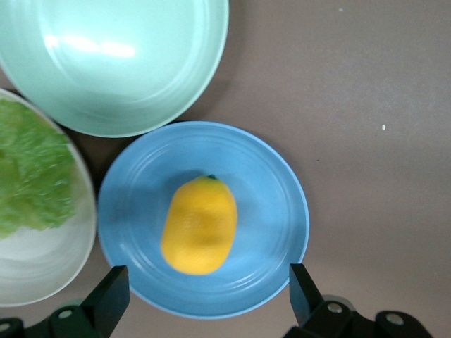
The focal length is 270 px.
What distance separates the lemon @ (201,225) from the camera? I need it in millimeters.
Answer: 217
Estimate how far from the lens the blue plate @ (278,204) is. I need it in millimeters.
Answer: 256
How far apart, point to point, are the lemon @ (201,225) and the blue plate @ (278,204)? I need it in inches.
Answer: 3
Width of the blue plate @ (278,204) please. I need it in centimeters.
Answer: 20
